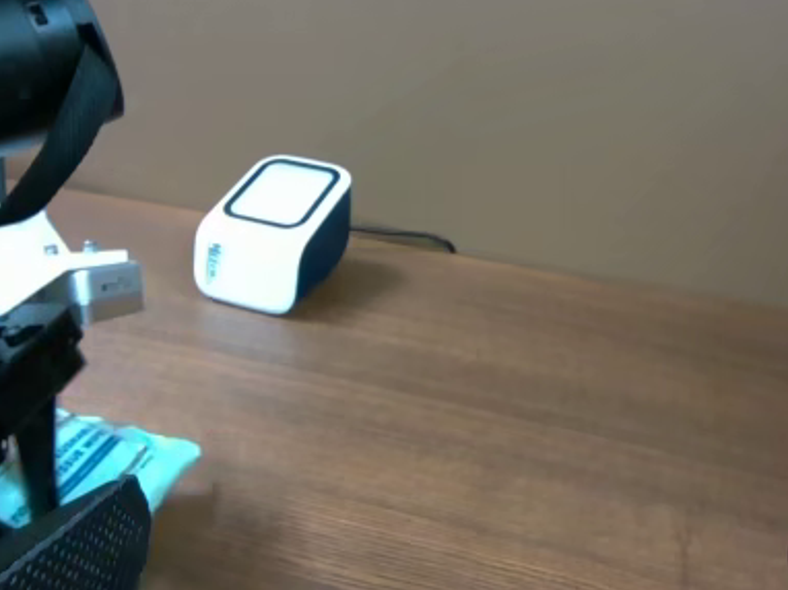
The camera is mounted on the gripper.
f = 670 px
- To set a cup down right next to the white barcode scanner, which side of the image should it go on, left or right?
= left
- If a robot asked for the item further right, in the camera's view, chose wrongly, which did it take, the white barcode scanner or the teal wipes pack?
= the teal wipes pack
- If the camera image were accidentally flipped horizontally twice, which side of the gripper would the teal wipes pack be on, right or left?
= left
